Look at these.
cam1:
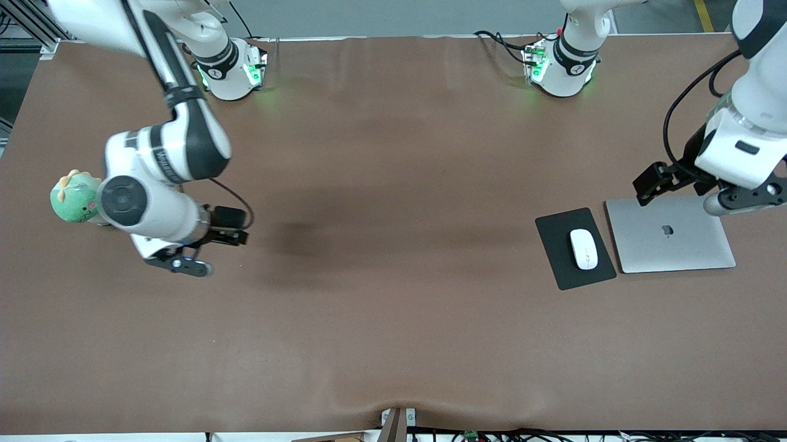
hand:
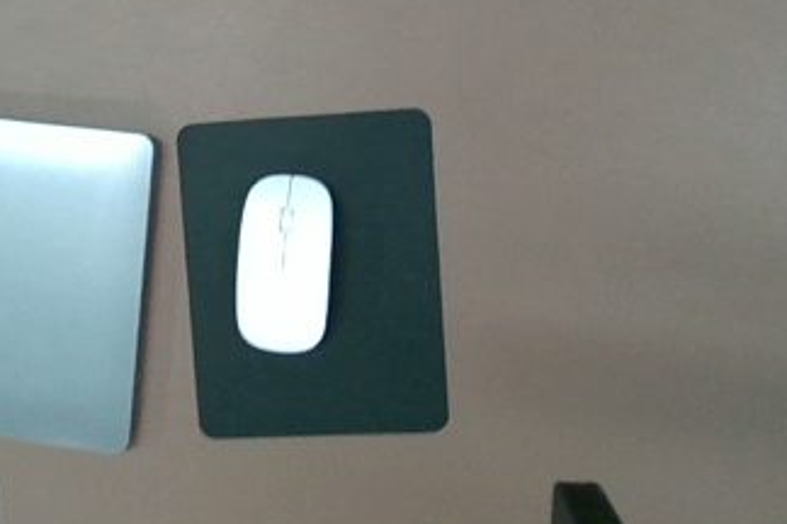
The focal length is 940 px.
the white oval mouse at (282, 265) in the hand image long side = 11 cm.
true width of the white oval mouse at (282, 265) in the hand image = 6 cm.
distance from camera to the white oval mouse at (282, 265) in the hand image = 59 cm.
